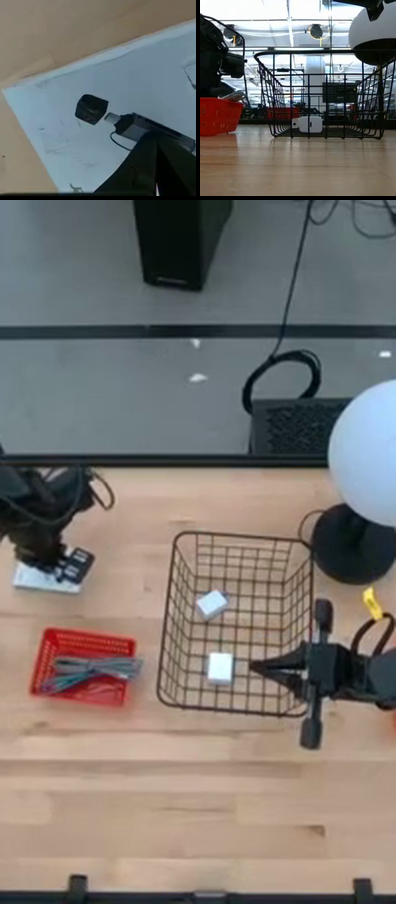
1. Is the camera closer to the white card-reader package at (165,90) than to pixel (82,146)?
yes
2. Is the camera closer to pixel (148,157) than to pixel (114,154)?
yes
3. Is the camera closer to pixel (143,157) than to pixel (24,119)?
yes
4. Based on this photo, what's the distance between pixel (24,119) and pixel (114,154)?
4.6 cm
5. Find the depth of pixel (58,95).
10.8 cm
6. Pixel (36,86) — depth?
10.9 cm
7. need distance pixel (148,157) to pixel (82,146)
4.7 cm
